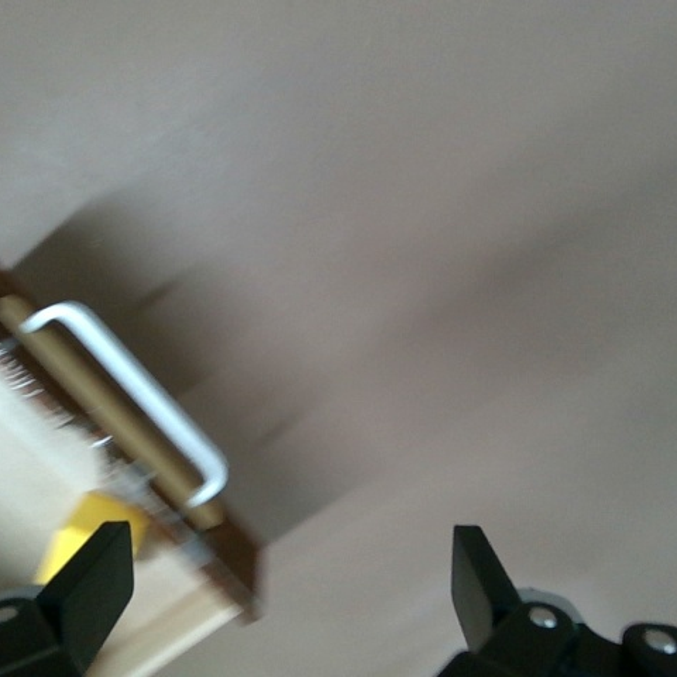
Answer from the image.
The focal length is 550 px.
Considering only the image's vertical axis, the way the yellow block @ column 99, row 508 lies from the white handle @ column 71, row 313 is down.
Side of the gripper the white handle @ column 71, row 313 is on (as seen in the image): left
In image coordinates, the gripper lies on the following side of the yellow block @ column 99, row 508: right.
